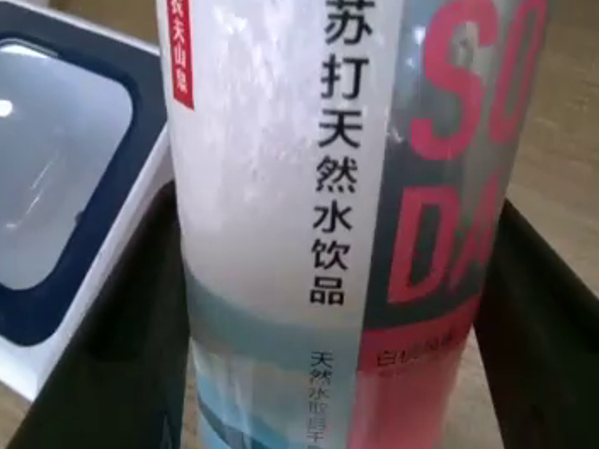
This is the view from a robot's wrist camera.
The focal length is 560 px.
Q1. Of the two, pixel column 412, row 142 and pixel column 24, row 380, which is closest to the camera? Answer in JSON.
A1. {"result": "pixel column 412, row 142"}

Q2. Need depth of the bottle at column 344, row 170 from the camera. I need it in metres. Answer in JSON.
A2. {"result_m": 0.071}

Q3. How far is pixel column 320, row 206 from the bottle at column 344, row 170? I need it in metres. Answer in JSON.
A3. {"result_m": 0.006}

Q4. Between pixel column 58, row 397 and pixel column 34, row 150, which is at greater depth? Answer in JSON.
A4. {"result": "pixel column 34, row 150"}

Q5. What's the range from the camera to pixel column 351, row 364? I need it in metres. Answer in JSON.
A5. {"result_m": 0.086}

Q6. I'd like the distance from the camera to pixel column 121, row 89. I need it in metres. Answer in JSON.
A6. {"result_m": 0.151}

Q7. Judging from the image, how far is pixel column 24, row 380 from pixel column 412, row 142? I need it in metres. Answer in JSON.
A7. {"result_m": 0.117}

